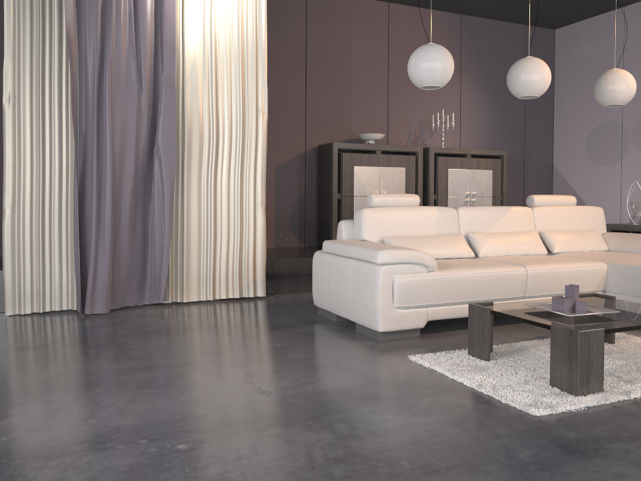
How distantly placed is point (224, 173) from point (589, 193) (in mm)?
4704

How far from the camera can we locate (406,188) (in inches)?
243

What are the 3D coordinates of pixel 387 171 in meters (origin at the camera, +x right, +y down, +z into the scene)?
(0.70, -0.72, 6.06)

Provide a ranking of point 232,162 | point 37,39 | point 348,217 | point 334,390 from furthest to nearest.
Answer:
point 348,217 → point 232,162 → point 37,39 → point 334,390

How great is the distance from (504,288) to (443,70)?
4.73ft

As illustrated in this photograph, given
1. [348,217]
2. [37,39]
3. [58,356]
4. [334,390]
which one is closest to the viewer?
[334,390]

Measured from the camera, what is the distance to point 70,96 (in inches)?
161

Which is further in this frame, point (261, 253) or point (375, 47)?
point (375, 47)

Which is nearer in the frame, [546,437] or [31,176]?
[546,437]

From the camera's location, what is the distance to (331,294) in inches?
152

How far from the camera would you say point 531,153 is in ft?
24.3

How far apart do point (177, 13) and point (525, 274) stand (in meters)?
3.13

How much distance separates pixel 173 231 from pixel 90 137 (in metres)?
0.92

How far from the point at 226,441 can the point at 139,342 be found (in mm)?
1489

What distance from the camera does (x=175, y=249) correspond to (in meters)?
4.48

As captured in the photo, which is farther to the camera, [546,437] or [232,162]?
[232,162]

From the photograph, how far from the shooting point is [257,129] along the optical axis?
184 inches

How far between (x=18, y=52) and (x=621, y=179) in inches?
242

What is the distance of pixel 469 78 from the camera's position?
691 cm

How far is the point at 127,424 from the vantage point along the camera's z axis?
2.15m

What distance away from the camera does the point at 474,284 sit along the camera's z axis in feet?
11.7

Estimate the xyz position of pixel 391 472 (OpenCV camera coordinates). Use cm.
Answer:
(21, 70, 180)

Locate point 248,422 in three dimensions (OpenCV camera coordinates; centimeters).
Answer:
(-26, 67, 218)
